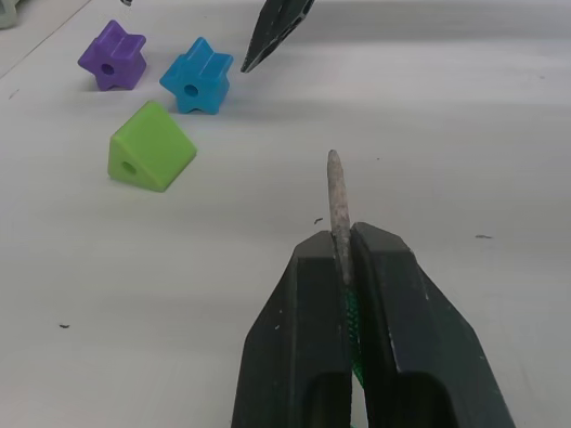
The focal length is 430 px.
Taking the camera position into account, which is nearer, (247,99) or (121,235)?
(121,235)

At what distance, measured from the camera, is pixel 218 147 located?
21.5 centimetres

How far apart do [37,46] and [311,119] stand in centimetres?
24.6

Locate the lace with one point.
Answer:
(337, 198)

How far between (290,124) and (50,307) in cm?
13.4

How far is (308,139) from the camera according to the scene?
8.29 inches

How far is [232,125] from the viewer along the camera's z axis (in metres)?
0.226

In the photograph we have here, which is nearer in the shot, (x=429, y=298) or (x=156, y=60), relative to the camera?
(x=429, y=298)

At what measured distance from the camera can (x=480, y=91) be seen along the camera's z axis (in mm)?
223

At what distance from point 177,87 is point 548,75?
204 millimetres

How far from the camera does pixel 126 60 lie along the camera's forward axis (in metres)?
0.251

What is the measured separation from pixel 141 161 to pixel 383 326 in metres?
0.152

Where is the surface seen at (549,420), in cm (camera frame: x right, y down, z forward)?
(7.3, 5.7, 11.5)

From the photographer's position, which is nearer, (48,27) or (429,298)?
(429,298)

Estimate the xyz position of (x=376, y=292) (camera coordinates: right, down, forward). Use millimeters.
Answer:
(15, 13, 71)

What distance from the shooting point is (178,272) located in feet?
0.545

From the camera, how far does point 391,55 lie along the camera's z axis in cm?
25.7

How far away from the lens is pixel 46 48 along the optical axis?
32.6cm
